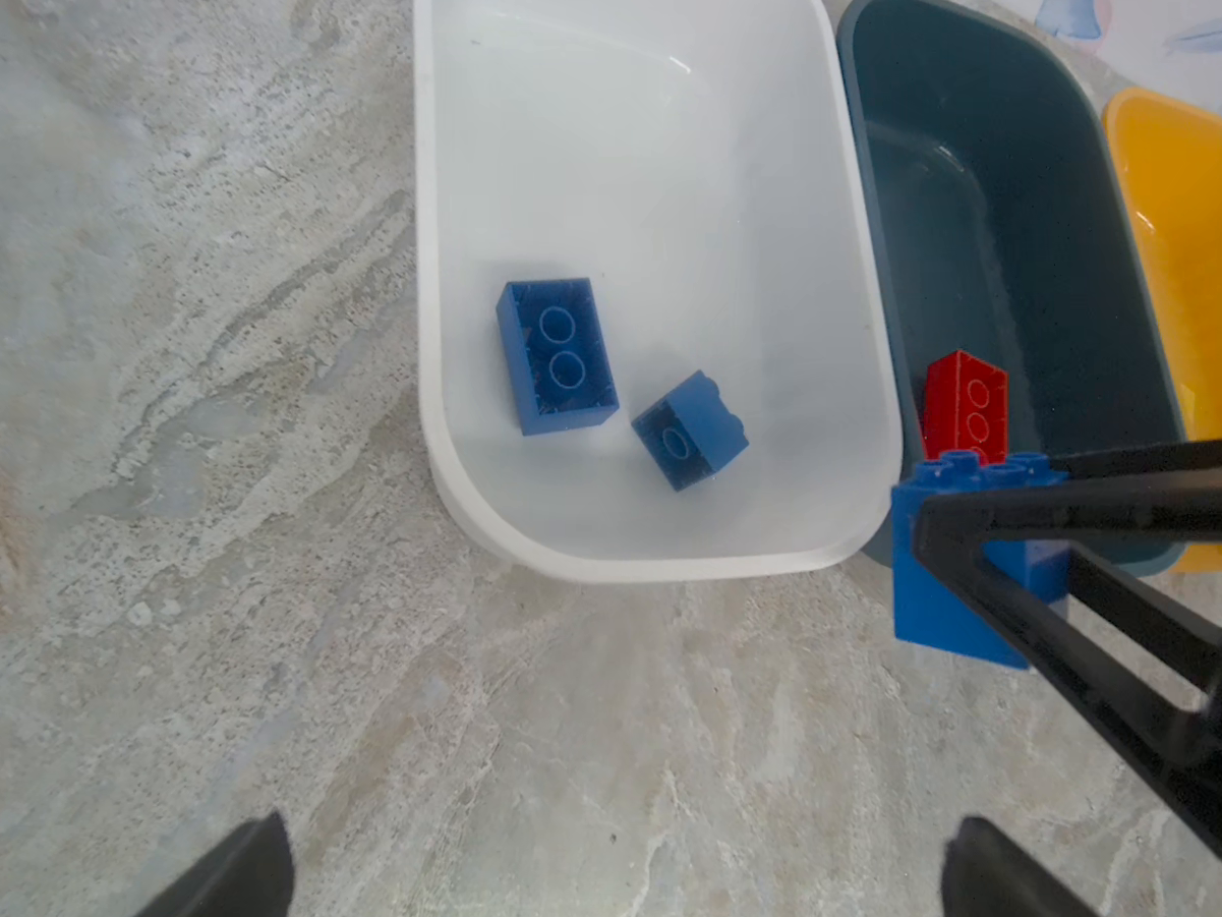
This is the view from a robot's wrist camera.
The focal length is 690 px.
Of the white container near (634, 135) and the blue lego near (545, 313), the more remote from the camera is the white container.
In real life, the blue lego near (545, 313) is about 5.2 cm long.
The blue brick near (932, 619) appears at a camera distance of 17.7 cm.
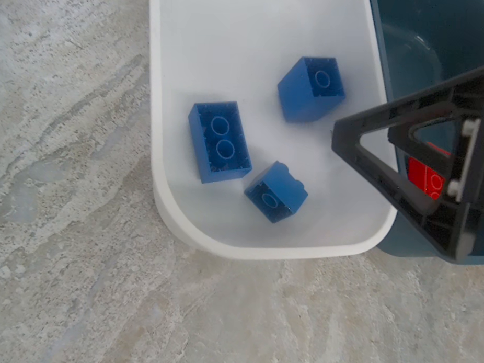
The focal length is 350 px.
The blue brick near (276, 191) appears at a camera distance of 23.6 cm.
